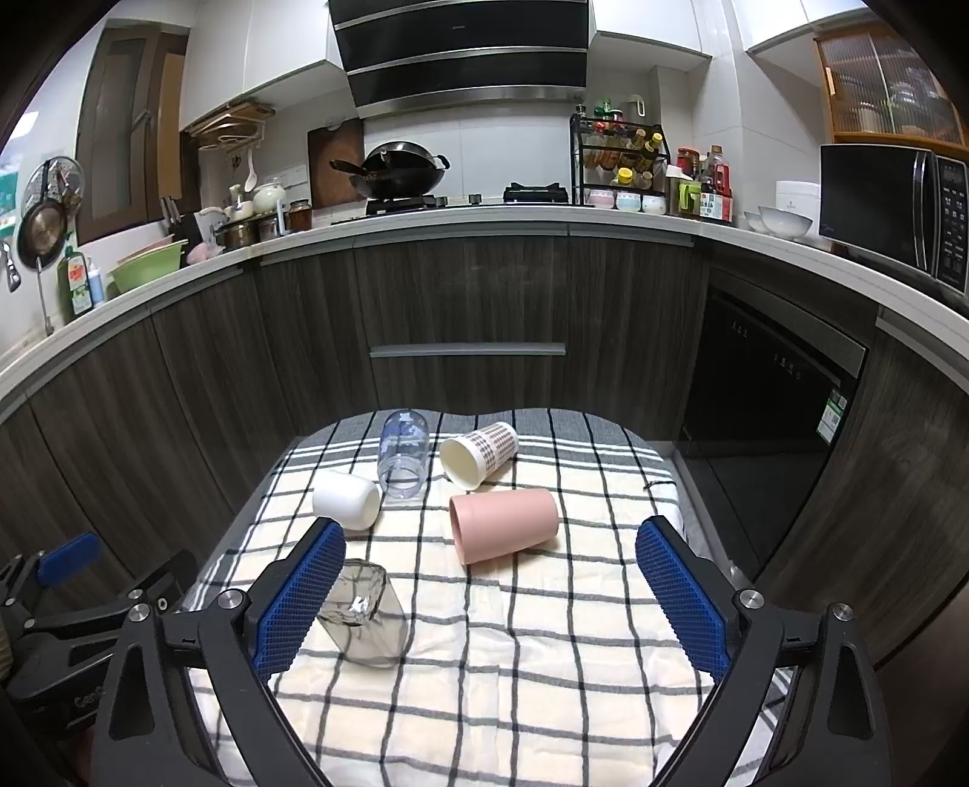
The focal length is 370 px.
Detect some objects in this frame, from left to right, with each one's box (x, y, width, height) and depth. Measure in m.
1. white cup: [312, 469, 68, 62]; 0.390 m
2. clear grey plastic cup: [317, 559, 91, 109]; 0.240 m
3. black wok: [330, 156, 119, 44]; 0.996 m
4. patterned paper cup: [440, 422, 79, 69]; 0.459 m
5. pink cup: [449, 489, 110, 76]; 0.353 m
6. black spice rack: [570, 114, 100, 91]; 1.021 m
7. white bowl: [642, 195, 25, 21]; 1.024 m

